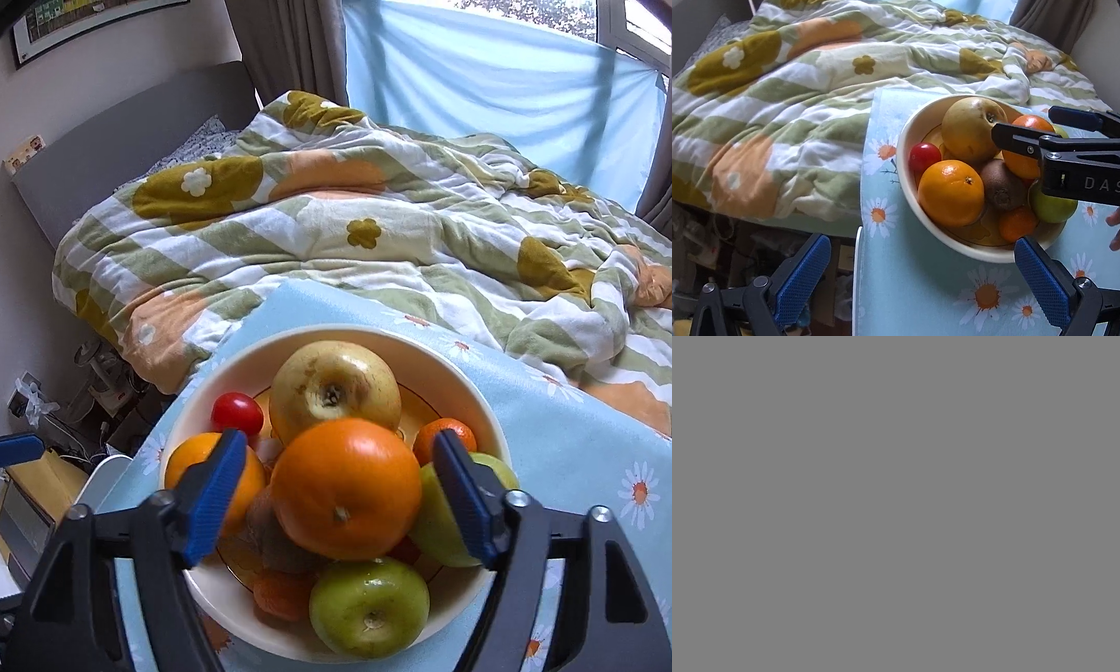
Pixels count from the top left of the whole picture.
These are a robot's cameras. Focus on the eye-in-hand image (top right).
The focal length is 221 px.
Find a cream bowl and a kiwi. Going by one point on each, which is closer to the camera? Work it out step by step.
Cream bowl: pixel (903, 140), depth ≈ 20.9 cm
Kiwi: pixel (1002, 182), depth ≈ 18.3 cm
Depths: 18.3 < 20.9
Closer to the camera: kiwi
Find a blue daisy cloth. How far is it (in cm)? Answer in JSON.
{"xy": [943, 328], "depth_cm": 16.0}
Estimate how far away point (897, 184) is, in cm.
22.4
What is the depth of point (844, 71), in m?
0.54
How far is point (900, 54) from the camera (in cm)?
58.5
